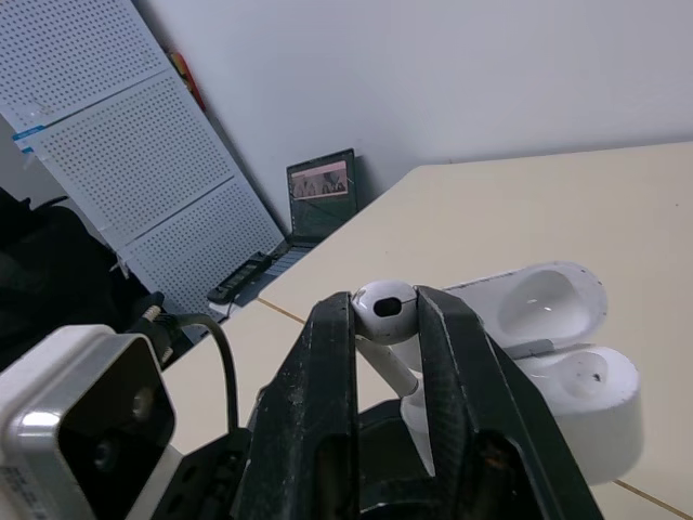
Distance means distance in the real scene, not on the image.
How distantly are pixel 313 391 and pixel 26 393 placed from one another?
0.080 meters

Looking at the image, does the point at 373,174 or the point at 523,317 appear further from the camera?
the point at 373,174

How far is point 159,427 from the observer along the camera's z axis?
0.133 metres

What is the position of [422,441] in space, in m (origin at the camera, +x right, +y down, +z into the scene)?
(0.018, 0.044, 0.102)

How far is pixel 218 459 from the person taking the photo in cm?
13.1

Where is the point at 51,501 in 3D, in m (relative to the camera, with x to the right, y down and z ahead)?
(-0.070, 0.057, 0.098)

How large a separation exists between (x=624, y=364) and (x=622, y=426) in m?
0.012

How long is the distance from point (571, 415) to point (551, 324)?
0.87 inches

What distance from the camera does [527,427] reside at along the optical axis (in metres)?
0.061

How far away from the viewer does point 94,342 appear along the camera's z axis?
4.77 inches

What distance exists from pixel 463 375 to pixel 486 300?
4.1 cm

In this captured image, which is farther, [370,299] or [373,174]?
[373,174]

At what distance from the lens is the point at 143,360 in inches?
5.10

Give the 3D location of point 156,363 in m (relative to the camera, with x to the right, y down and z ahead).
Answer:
(-0.062, 0.034, 0.136)

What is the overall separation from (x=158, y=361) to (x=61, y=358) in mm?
39

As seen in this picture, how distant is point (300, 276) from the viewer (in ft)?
2.269

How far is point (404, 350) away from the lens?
0.106 meters

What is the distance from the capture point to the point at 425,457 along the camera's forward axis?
0.337 feet

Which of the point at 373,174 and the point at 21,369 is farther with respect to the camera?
the point at 373,174

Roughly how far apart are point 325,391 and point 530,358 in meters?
0.055

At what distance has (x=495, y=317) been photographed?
0.336 ft
